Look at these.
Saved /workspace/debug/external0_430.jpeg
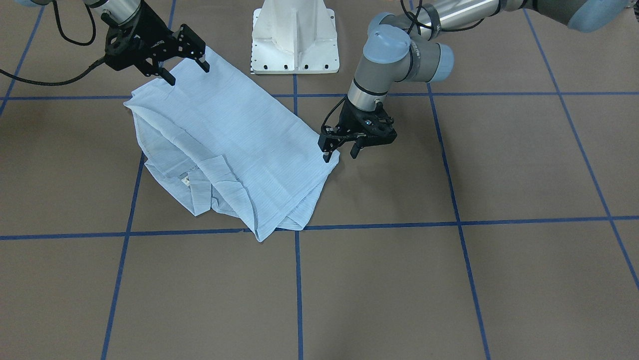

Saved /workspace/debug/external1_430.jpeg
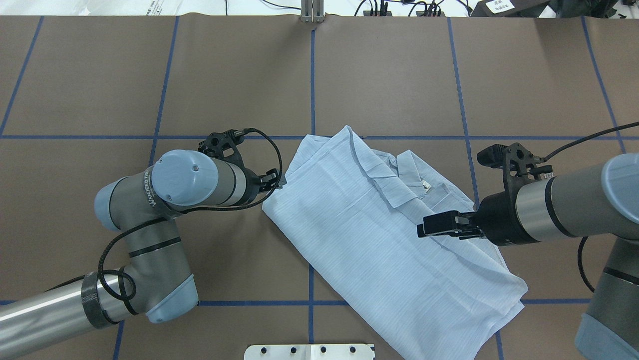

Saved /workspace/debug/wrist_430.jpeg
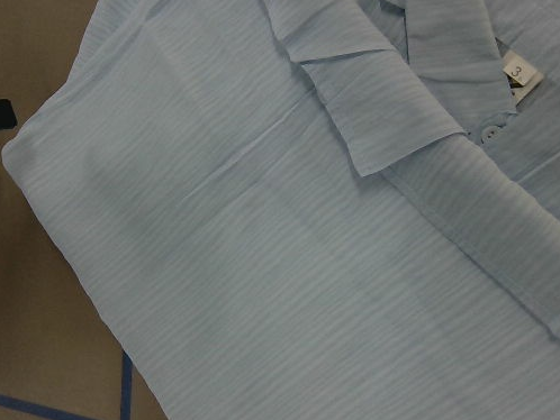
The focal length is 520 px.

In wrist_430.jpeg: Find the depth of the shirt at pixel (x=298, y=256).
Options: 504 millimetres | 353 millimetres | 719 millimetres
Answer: 353 millimetres
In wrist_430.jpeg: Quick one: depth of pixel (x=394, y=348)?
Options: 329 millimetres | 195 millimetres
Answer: 329 millimetres
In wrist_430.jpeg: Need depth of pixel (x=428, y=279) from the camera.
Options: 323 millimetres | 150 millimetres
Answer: 323 millimetres
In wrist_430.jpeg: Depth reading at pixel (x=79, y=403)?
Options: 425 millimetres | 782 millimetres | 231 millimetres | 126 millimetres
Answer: 425 millimetres
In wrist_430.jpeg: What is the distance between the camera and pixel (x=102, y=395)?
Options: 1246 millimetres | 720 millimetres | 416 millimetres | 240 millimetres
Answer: 416 millimetres
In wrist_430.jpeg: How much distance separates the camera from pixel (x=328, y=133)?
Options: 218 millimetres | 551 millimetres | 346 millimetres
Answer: 346 millimetres
